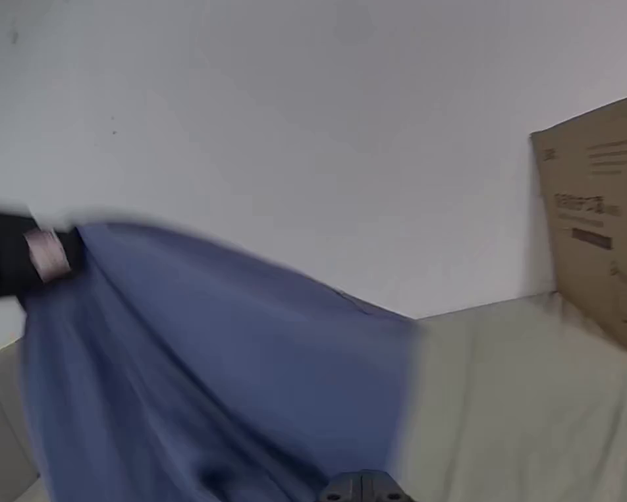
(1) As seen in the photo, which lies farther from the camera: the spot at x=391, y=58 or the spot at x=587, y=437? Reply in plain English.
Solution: When the spot at x=391, y=58 and the spot at x=587, y=437 are compared by camera distance, the farther is the spot at x=391, y=58.
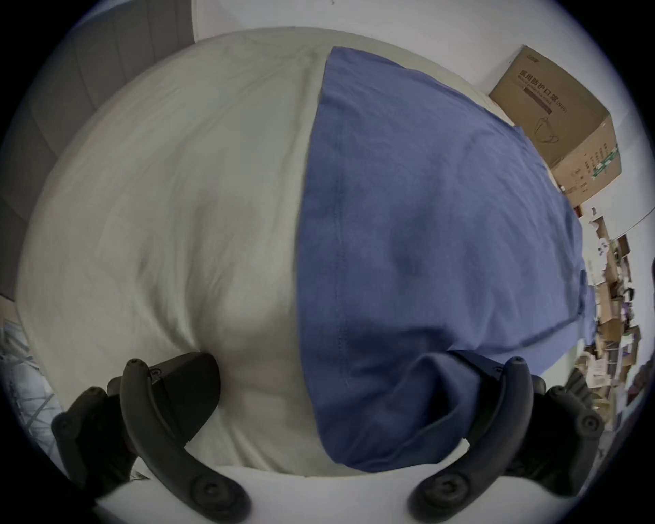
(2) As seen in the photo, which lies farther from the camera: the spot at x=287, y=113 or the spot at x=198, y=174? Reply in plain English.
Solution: When the spot at x=287, y=113 and the spot at x=198, y=174 are compared by camera distance, the farther is the spot at x=287, y=113.
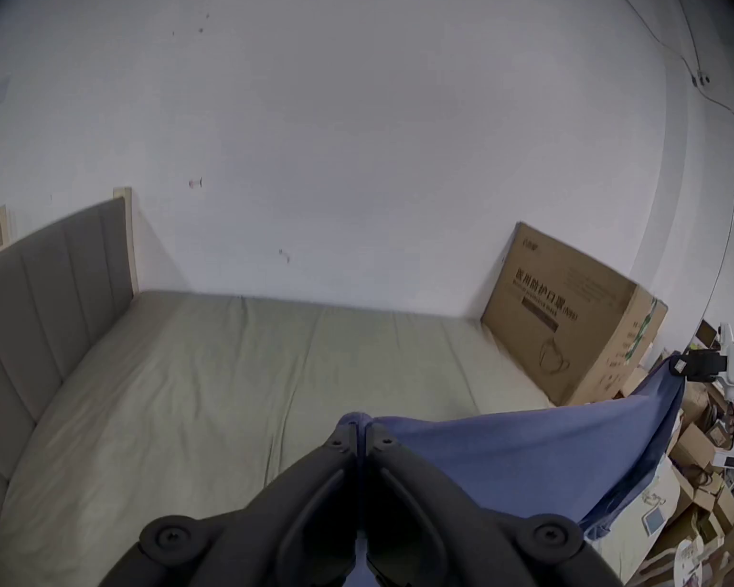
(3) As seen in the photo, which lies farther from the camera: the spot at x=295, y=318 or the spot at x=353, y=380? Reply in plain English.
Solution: When the spot at x=295, y=318 and the spot at x=353, y=380 are compared by camera distance, the farther is the spot at x=295, y=318.
